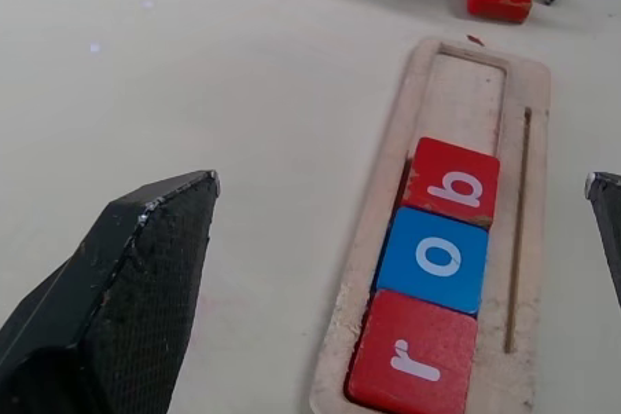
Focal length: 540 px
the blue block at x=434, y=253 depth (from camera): 0.160 m.
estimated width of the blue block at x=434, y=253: 0.029 m.
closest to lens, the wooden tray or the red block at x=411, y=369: The red block.
